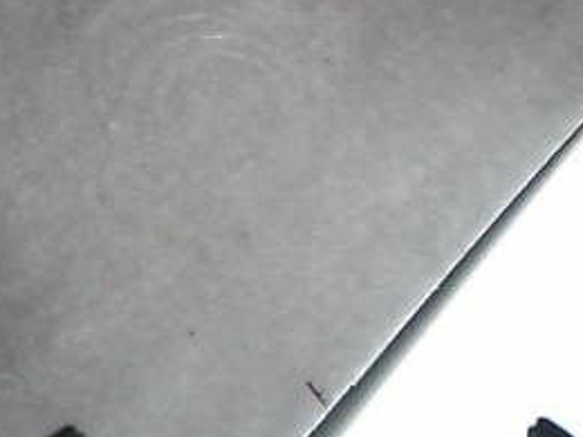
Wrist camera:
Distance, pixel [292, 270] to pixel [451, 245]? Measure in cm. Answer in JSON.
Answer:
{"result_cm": 6}
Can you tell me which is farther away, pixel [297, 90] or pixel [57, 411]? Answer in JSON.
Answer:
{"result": "pixel [297, 90]"}
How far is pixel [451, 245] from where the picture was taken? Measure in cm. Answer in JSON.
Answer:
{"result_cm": 36}
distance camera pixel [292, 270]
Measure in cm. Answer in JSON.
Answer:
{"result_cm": 34}
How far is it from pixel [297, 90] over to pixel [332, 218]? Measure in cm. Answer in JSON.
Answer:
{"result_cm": 5}
